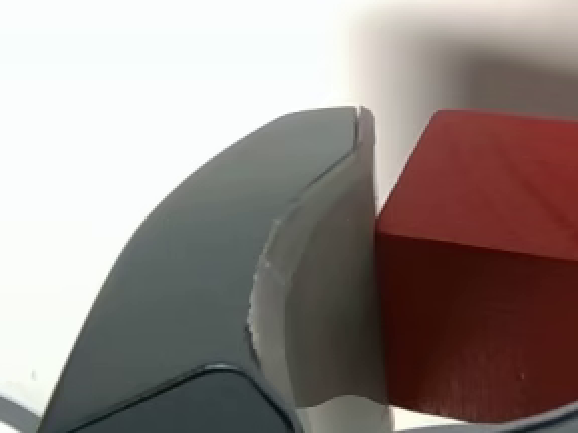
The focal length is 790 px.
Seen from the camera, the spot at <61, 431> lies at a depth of 7cm.
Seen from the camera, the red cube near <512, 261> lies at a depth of 11cm.
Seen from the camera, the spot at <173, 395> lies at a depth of 8cm.
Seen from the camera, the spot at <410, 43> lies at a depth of 19cm.
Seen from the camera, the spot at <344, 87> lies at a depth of 20cm.
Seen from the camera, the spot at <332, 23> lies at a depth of 19cm.
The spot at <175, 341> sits 8cm from the camera.
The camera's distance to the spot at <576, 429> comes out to 6cm.
